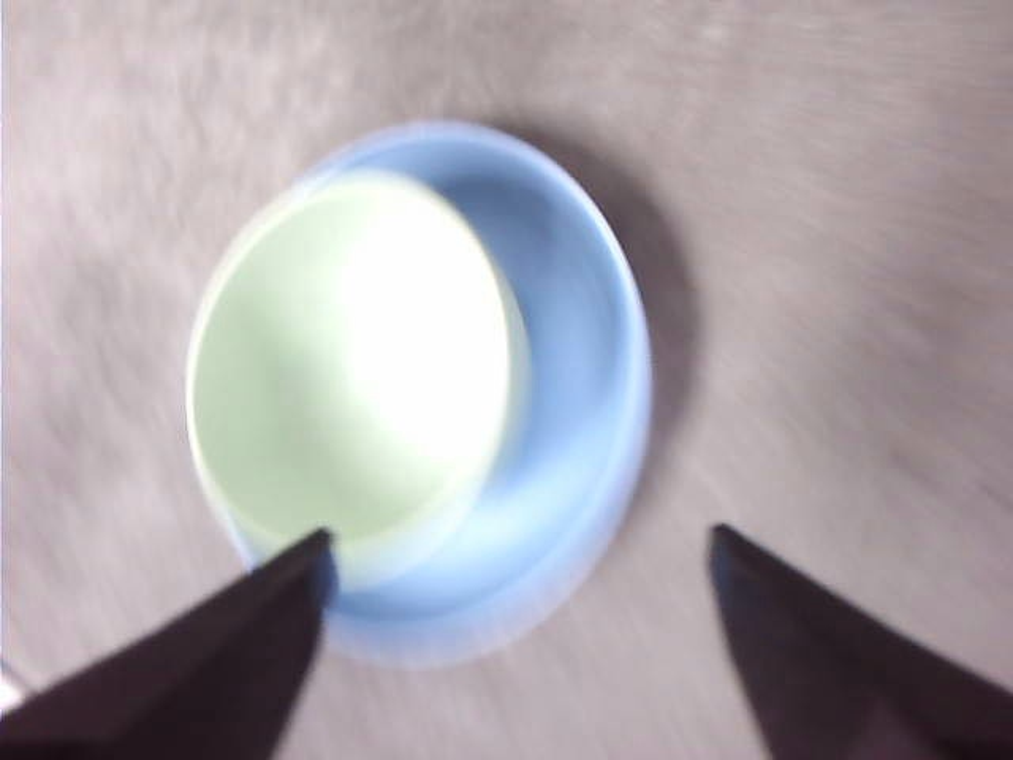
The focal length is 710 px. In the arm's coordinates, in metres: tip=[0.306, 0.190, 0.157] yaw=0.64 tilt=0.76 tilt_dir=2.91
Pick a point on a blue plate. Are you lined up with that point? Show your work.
Blue plate: at (546, 515)
Where the gripper would land if it went straight down: (721, 534)
Offset right in the image: about -0.058 m
Offset up in the image: about 0.006 m
Image right, in the arm's axes = (cos(yaw), sin(yaw)) = (cos(0.64), sin(0.64)) = (0.802, 0.597)
Image up, in the arm's axes = (-sin(yaw), cos(yaw)) = (-0.597, 0.802)
Move = offset right * image right + offset up * image up = -0.058 * (0.802, 0.597) + 0.006 * (-0.597, 0.802) = (-0.050, -0.030) m
Target = tip + move = (0.306, 0.190) + (-0.050, -0.030) = (0.256, 0.160) m
Length of the move = sqrt((-0.050)^2 + (-0.030)^2) = 0.058 m
Lined up (within 0.02 m)? 0.058 >= 0.02, so no
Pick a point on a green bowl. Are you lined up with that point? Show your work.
Green bowl: at (356, 368)
Where the gripper would land if it went straight down: (721, 534)
Offset right in the image: about -0.139 m
Offset up in the image: about 0.063 m
Image right, in the arm's axes = (cos(yaw), sin(yaw)) = (cos(0.64), sin(0.64)) = (0.802, 0.597)
Image up, in the arm's axes = (-sin(yaw), cos(yaw)) = (-0.597, 0.802)
Move = offset right * image right + offset up * image up = -0.139 * (0.802, 0.597) + 0.063 * (-0.597, 0.802) = (-0.149, -0.032) m
Target = tip + move = (0.306, 0.190) + (-0.149, -0.032) = (0.157, 0.158) m
Length of the move = sqrt((-0.149)^2 + (-0.032)^2) = 0.152 m
Lined up (within 0.02 m)? 0.152 >= 0.02, so no
